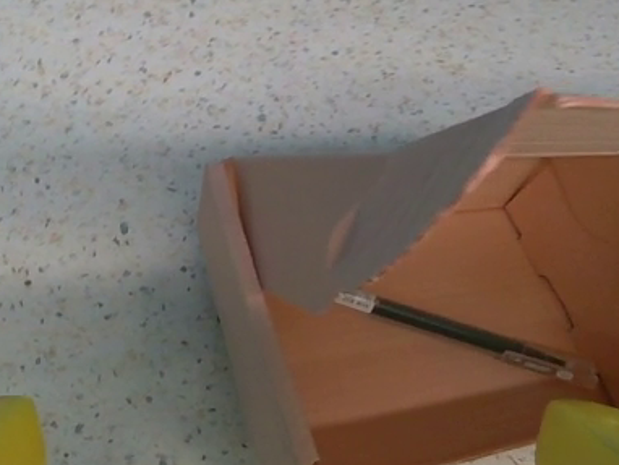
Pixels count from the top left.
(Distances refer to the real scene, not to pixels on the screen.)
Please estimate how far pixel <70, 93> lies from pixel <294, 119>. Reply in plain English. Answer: My estimate is 10.3 centimeters.
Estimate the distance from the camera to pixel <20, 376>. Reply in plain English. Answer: Close to 21.2 centimeters.
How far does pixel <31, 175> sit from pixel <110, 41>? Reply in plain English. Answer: That's roughly 8.5 centimeters.
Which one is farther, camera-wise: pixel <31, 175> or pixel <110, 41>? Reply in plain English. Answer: That's pixel <110, 41>.
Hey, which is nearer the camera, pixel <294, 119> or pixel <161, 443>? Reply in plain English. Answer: It's pixel <161, 443>.
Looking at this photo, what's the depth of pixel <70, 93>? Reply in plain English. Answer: The camera is 27.6 centimeters from pixel <70, 93>.
